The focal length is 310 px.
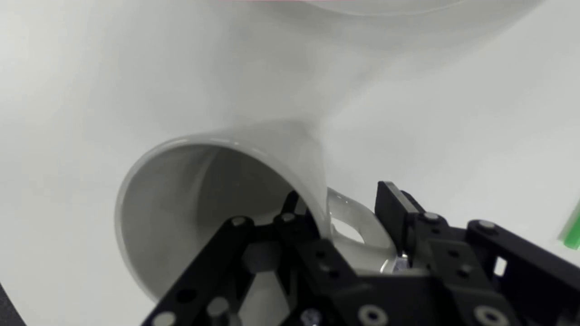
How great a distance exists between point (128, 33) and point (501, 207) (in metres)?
0.28

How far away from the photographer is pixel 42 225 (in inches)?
10.42

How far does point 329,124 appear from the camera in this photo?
0.700ft

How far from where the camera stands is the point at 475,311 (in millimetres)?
71

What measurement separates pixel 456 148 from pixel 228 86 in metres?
0.16

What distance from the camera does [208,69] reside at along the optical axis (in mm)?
207

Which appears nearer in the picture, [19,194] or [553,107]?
[553,107]

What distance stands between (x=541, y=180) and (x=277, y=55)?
0.655ft

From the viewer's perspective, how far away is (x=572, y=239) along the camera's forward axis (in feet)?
0.73

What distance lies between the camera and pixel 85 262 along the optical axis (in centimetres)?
27.6

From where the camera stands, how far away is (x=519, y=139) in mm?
206

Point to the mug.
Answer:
(158, 204)

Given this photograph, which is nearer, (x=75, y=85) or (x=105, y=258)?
(x=75, y=85)

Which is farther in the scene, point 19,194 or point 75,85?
point 19,194

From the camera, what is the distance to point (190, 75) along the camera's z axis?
0.21 meters

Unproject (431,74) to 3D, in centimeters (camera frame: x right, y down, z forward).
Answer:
(9.3, -5.6, 19.6)

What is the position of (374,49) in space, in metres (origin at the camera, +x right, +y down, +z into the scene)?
(0.056, -0.071, 0.194)

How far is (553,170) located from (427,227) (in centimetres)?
15.9
